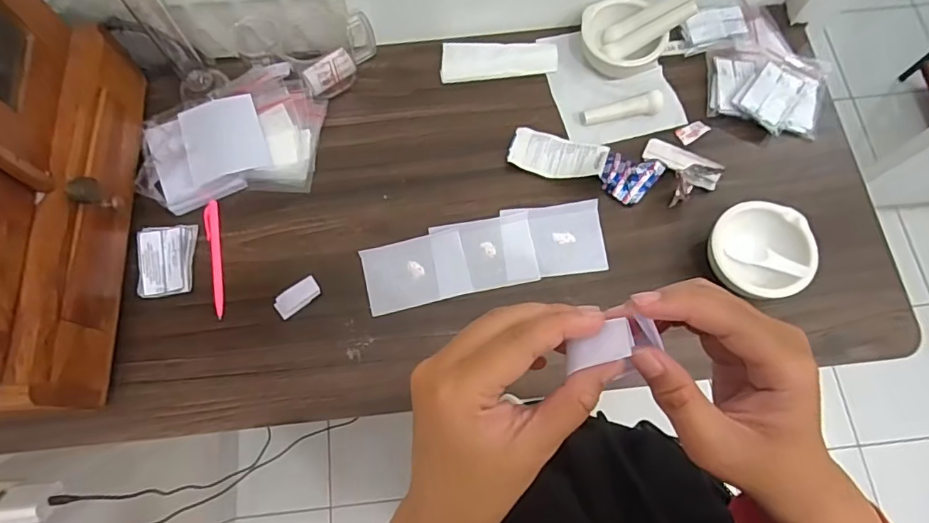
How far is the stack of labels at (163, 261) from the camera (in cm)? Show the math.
Edge pixels: (167, 226), (167, 296)
Physical size ≈ 7.6 cm
Size in the image = 296 − 226 = 70 px
Focal length ≈ 520 px
Depth = focal length × physical size ÷ size in the image = 520 × 7.6 ÷ 70 = 56.5 cm
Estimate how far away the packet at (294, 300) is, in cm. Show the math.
Edge pixels: (277, 312), (317, 282)
Physical size ≈ 5.3 cm
Size in the image = √((317 − 277)² + (312 − 282)²) = 50 px
Depth = focal length × physical size ÷ size in the image = 520 × 5.3 ÷ 50 = 55.1 cm
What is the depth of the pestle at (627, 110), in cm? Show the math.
Edge pixels: (582, 123), (663, 98)
Physical size ≈ 9.9 cm
Size in the image = √((663 − 582)² + (123 − 98)²) = 85 px
Depth = focal length × physical size ÷ size in the image = 520 × 9.9 ÷ 85 = 60.6 cm
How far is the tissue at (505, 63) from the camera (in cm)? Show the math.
Edge pixels: (440, 63), (557, 63)
Physical size ≈ 14.3 cm
Size in the image = 557 − 440 = 117 px
Depth = focal length × physical size ÷ size in the image = 520 × 14.3 ÷ 117 = 63.6 cm
